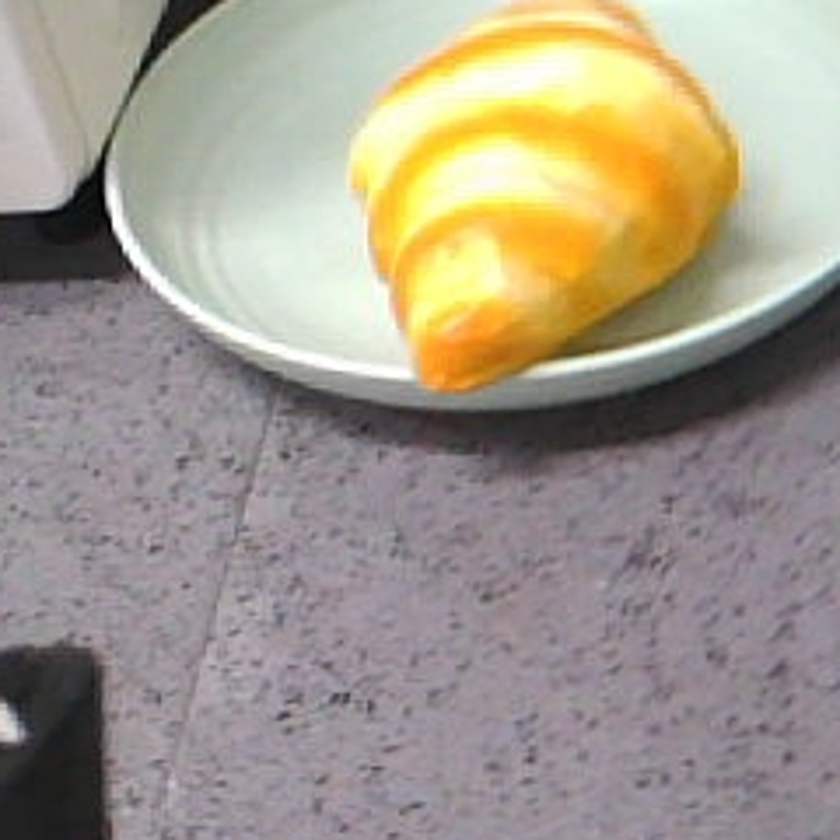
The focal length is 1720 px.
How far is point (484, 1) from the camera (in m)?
0.475
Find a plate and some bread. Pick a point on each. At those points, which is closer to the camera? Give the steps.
Plate: pixel (232, 204), depth ~ 42.7 cm
Bread: pixel (544, 169), depth ~ 33.7 cm
Comparison: 33.7 < 42.7
Closer to the camera: bread
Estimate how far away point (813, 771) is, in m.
0.291
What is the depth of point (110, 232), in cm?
43.5
